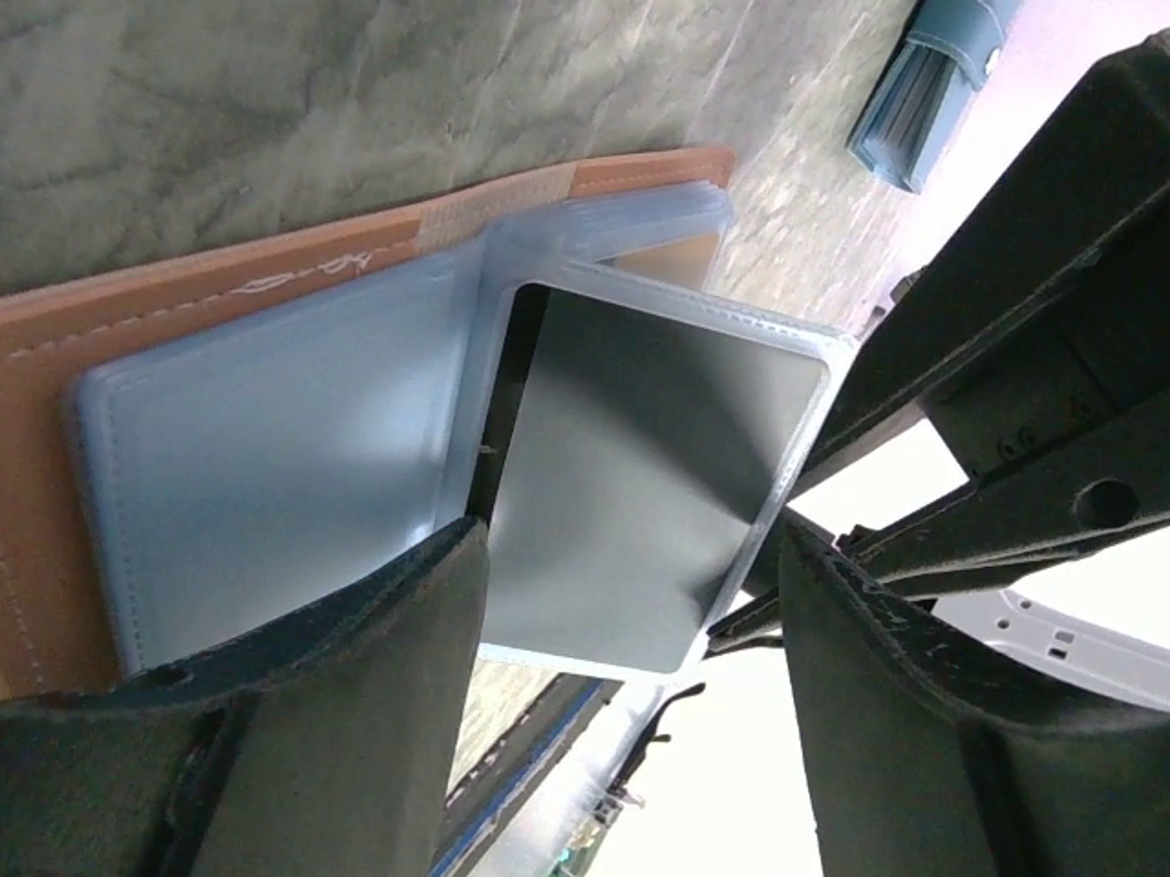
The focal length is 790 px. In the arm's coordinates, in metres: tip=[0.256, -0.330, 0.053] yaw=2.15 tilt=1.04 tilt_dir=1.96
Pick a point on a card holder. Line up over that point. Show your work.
Card holder: at (156, 777)
Going straight down, the gripper lands at: (602, 519)
Error right in the picture ≈ -0.060 m
Error up in the picture ≈ 0.081 m, ignoring height (the point only appears below the landing spot because of the viewpoint)
Picture right, in the arm's axes = (cos(yaw), sin(yaw)) = (cos(2.15), sin(2.15)) = (-0.547, 0.837)
Picture up, in the arm's axes = (-sin(yaw), cos(yaw)) = (-0.837, -0.547)
Move = error right × picture right + error up × picture up = -0.060 × (-0.547, 0.837) + 0.081 × (-0.837, -0.547) = (-0.035, -0.095) m
Goal = tip + move = (0.256, -0.330) + (-0.035, -0.095) = (0.221, -0.425) m
Length of the move = √((-0.035)² + (-0.095)²) = 0.101 m
Lined up before moving (within 0.02 m)? 0.101 ≥ 0.02, so no
